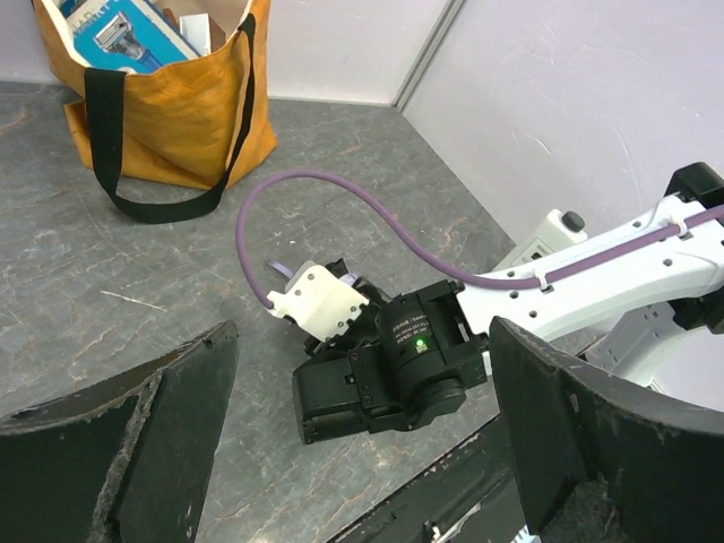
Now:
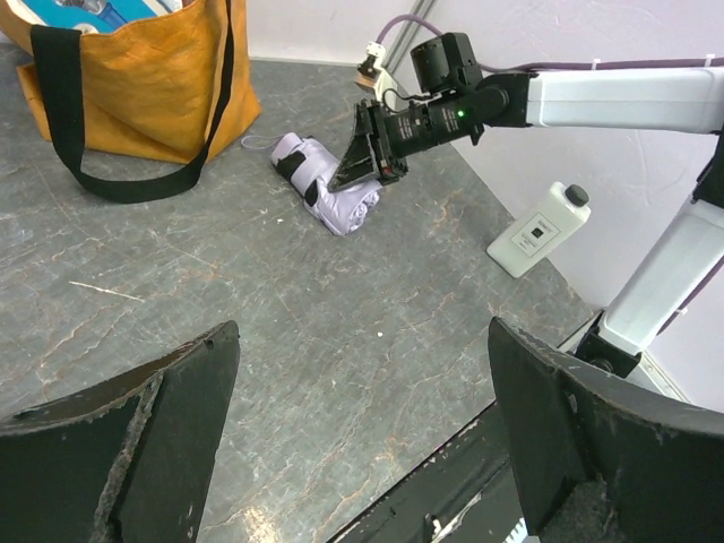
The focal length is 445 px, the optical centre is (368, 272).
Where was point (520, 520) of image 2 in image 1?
[520, 531]
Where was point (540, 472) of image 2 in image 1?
on the gripper
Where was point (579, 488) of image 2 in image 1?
on the gripper
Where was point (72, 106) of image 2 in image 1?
[113, 136]
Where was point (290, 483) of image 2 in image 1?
[295, 483]
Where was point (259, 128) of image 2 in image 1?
[275, 159]
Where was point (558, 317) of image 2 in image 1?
[560, 339]
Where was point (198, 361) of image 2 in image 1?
on the gripper
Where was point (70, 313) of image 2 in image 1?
[100, 319]
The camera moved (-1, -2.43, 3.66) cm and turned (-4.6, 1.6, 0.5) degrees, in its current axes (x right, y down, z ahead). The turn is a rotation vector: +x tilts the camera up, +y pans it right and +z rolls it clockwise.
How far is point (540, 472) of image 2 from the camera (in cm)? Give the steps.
Same point in image 1: it moves with the camera, so can't triangulate
Depth by eye ≈ 10.5 cm
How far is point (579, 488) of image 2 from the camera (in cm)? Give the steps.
Same point in image 1: it moves with the camera, so can't triangulate
Depth by eye ≈ 8.6 cm
